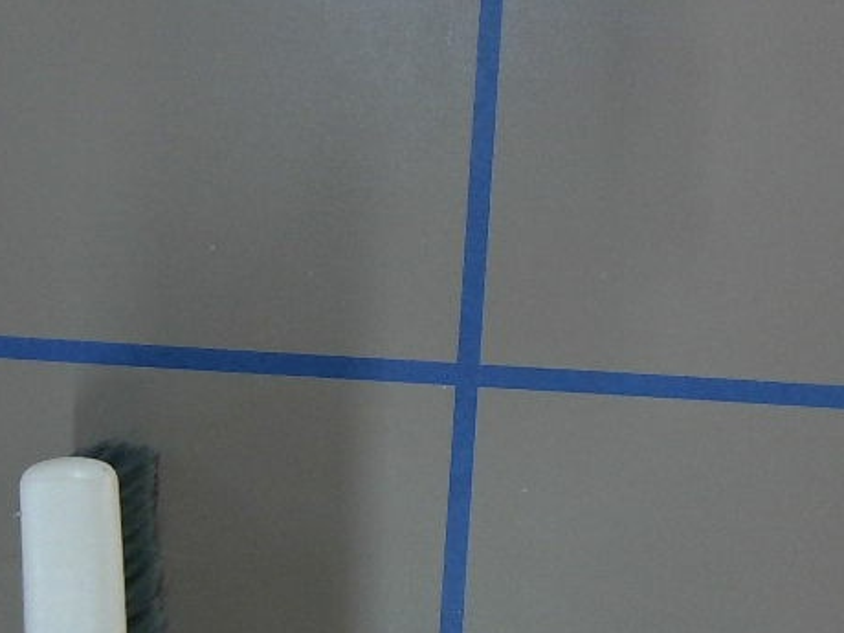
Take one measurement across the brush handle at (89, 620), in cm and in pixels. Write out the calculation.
True size ≈ 3.8 cm
Endpoints: (24, 624), (125, 619)
Apparent size = √((125 − 24)² + (624 − 619)²) = 101 px
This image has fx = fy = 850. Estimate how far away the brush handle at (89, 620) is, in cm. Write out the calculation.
Distance from the camera = focal length × true size ÷ apparent size = 850 × 3.8 ÷ 101 = 32.0 cm
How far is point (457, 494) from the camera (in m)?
0.369
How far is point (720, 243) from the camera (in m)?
0.365
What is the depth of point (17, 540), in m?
0.378
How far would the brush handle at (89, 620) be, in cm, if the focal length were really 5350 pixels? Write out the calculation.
Distance from the camera = focal length × true size ÷ apparent size = 5350 × 3.8 ÷ 101 = 201.3 cm
